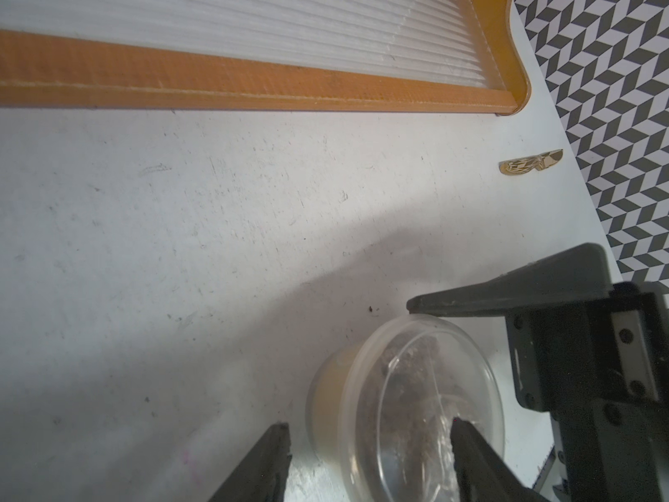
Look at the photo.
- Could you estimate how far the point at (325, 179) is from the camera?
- The point at (325, 179) sits about 183 millimeters away.
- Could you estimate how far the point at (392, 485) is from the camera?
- The point at (392, 485) sits about 96 millimeters away.
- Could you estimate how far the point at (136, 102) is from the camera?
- The point at (136, 102) sits about 120 millimeters away.
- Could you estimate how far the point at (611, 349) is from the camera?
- The point at (611, 349) sits about 116 millimeters away.
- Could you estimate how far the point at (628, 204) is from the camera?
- The point at (628, 204) sits about 465 millimeters away.
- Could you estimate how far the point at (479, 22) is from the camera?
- The point at (479, 22) sits about 331 millimeters away.
